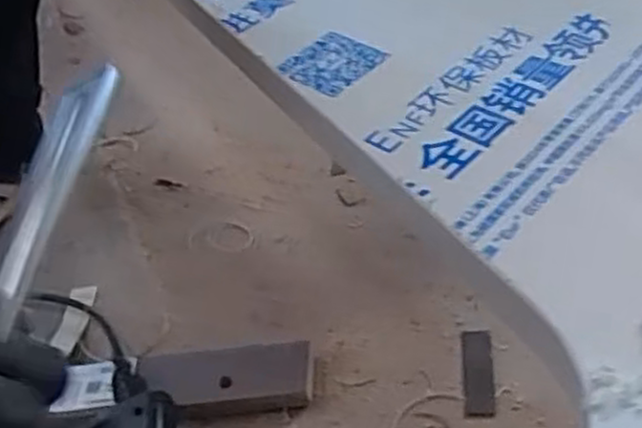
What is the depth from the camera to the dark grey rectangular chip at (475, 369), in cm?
58.0
